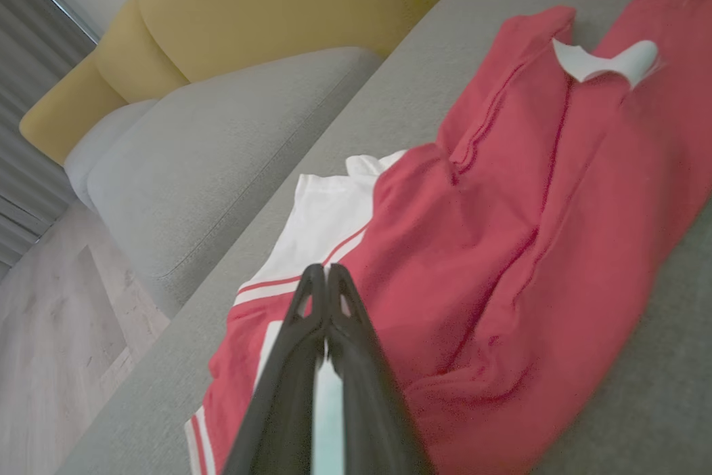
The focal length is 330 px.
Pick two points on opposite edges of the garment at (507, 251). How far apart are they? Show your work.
Real size ≈ 16.2 cm
Opposite edges: (365, 155), (629, 335)
Apparent size = sqrt((629 - 365)^2 + (335 - 155)^2) = 320 px
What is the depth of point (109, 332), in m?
1.12
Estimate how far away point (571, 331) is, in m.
0.11
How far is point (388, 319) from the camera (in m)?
0.14
